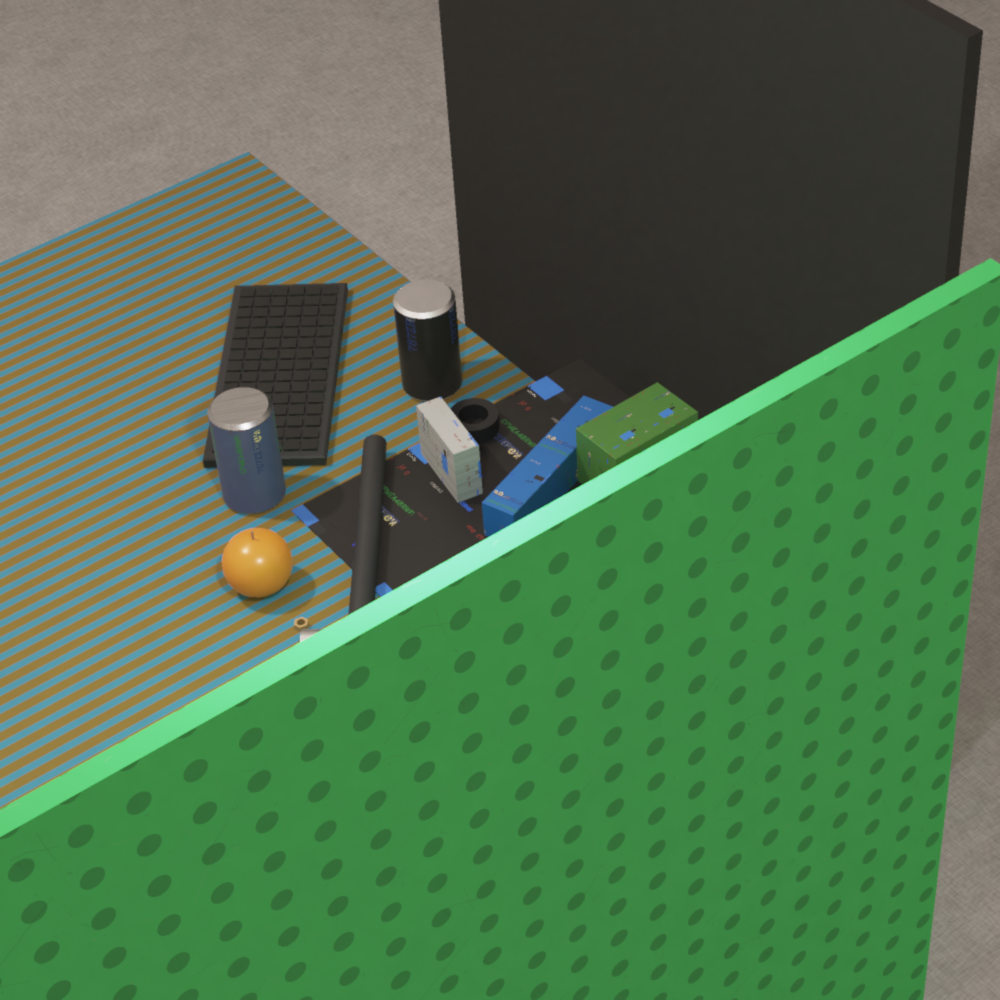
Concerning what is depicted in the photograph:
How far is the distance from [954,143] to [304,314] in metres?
0.762

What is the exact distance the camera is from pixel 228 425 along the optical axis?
2.317 metres

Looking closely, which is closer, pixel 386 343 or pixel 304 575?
pixel 304 575

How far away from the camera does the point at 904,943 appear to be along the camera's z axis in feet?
7.741

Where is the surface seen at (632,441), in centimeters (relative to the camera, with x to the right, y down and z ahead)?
(13.3, -5.9, 233.6)

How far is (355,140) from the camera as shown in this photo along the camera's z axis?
418.9 centimetres

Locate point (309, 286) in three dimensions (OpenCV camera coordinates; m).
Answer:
(-0.217, -0.244, 2.650)

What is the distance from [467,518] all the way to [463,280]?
0.948 metres

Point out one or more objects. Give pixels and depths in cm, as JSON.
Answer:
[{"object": "keyboard", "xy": [287, 361], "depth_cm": 255.2}, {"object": "box", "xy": [449, 449], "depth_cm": 235.2}]

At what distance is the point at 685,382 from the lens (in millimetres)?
2889

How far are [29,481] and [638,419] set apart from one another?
64.8 cm

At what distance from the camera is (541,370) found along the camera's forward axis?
10.473ft

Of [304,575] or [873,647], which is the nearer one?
[873,647]

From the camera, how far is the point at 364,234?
3.976 metres

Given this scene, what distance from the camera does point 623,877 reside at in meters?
1.943

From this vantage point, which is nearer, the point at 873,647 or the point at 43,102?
the point at 873,647

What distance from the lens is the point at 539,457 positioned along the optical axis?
236.6 cm

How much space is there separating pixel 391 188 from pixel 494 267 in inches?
37.38
